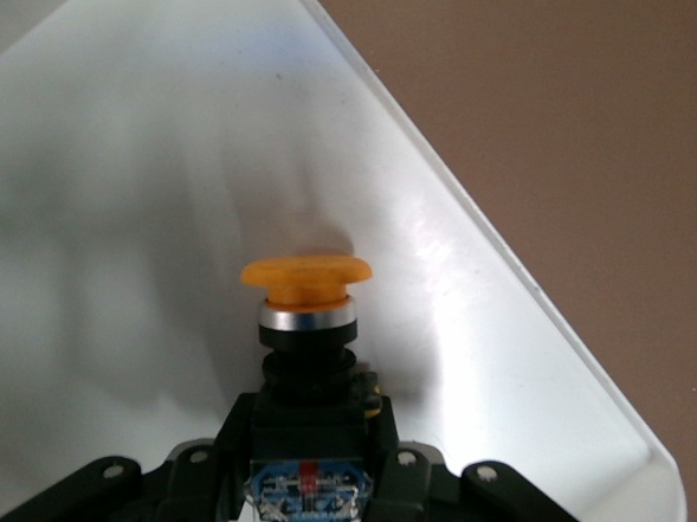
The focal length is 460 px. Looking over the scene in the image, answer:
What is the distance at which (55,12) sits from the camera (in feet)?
0.490

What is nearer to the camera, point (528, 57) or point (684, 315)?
point (528, 57)

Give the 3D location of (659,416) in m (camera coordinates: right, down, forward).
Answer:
(0.138, 0.069, 0.203)

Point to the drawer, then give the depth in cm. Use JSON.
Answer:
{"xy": [464, 279], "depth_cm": 15.9}

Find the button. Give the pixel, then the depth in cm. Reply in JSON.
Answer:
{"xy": [307, 282], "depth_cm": 13.8}

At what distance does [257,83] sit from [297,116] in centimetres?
1.7

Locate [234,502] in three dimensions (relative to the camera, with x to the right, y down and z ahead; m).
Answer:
(-0.031, 0.066, 0.125)

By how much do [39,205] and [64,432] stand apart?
8.2cm

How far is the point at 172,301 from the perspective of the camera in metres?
0.159

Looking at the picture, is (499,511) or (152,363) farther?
(152,363)

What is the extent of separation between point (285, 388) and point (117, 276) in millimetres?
72

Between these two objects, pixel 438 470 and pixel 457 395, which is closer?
pixel 438 470

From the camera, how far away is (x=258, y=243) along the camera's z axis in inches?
6.20

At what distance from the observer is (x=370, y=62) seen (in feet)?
0.533

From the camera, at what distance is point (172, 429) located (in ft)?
0.539

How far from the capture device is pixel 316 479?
135 mm

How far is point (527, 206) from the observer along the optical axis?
17.8 cm

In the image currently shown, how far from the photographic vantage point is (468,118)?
16.7cm

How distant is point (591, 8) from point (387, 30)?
8.0 centimetres
